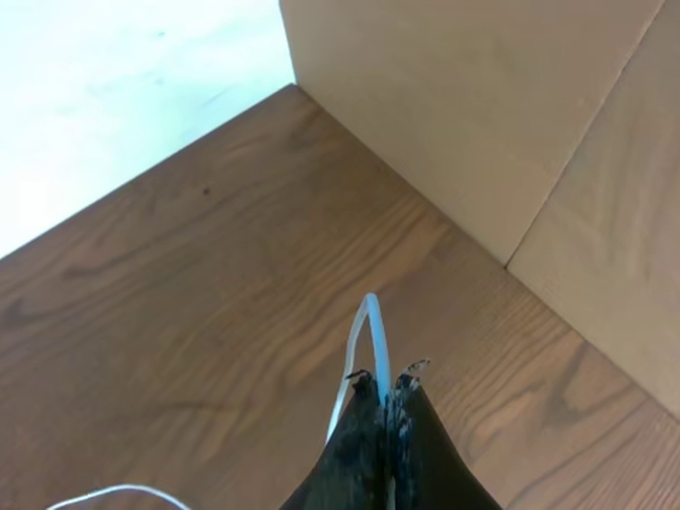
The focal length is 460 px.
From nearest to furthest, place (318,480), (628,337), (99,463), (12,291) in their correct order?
(318,480), (628,337), (99,463), (12,291)

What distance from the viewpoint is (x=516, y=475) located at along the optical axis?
439 millimetres

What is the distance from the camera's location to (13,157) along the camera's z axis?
20.03 inches

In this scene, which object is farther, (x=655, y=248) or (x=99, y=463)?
(x=99, y=463)

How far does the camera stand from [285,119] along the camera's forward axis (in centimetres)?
66.1

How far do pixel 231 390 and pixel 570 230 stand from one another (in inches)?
14.80

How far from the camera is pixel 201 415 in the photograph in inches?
19.09

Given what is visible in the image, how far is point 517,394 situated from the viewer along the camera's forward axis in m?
0.473

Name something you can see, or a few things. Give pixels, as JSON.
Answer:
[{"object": "white cable", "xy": [370, 303]}]

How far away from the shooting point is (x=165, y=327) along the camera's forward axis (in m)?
0.530

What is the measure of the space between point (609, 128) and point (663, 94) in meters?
0.047

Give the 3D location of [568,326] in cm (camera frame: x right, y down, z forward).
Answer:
(26.1, 8.2, 50.2)

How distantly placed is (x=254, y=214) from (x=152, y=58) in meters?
0.207

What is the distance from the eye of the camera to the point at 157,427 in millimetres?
483

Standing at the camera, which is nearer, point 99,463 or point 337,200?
point 99,463

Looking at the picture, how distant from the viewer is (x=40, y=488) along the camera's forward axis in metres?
0.464

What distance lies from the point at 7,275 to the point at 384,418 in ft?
2.071

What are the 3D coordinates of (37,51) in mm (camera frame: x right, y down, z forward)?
(-284, -192, 454)
